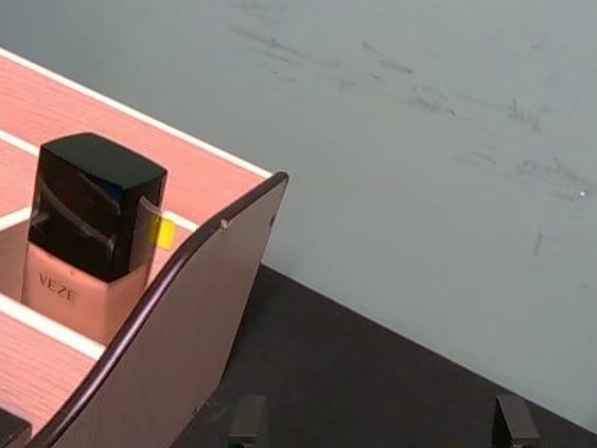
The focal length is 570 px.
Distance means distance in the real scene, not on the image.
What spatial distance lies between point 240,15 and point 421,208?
192mm

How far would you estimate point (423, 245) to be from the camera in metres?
0.420

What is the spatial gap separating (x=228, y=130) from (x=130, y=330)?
292 millimetres

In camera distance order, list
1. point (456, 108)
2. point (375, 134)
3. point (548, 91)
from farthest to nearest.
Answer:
point (375, 134) → point (456, 108) → point (548, 91)

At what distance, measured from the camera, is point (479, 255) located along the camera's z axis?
0.406 m

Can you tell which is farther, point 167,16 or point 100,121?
point 167,16

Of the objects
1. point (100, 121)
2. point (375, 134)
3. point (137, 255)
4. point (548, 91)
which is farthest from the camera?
point (375, 134)

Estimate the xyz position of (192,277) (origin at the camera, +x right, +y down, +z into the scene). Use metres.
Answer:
(-0.037, 0.019, 0.207)

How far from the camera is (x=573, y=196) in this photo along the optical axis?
367mm

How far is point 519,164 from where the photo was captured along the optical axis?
0.375 m

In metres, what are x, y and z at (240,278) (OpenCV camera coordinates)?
(-0.027, 0.026, 0.269)

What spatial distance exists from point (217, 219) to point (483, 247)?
25.2cm

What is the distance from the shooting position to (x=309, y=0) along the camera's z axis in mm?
396

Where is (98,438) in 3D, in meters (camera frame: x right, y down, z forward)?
(-0.065, 0.071, 0.191)

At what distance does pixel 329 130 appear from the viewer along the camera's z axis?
0.420 m

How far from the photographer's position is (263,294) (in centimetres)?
42.3

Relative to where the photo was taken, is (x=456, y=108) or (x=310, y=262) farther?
(x=310, y=262)

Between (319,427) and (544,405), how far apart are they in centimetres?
20.7

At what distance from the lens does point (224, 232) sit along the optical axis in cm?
21.7

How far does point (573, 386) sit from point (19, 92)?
0.412 metres

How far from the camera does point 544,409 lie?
1.306ft

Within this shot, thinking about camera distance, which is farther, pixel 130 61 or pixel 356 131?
pixel 130 61

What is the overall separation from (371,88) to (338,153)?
0.054m
